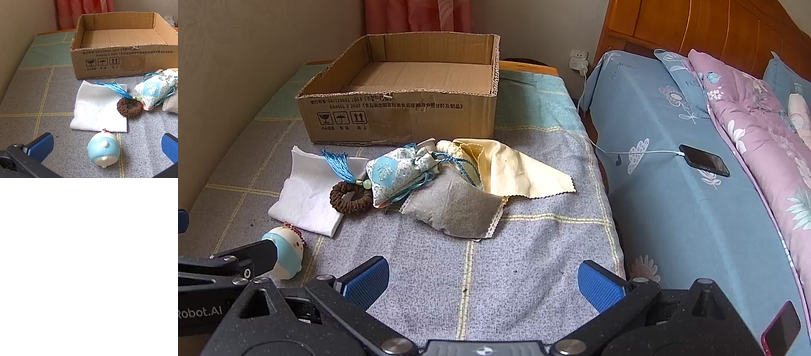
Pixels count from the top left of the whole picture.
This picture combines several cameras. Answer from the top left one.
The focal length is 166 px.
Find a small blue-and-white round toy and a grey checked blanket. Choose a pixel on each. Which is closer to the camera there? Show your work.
Small blue-and-white round toy: at (103, 151), depth ≈ 20.7 cm
Grey checked blanket: at (25, 101), depth ≈ 33.0 cm
Compare the depths: 20.7 < 33.0
Closer: small blue-and-white round toy
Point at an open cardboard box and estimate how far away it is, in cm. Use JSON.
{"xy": [127, 57], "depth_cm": 33.7}
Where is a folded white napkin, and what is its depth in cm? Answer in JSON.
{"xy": [97, 110], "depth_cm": 30.2}
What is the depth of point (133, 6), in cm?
122.8
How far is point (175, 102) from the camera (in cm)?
28.5
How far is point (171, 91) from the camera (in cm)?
29.5
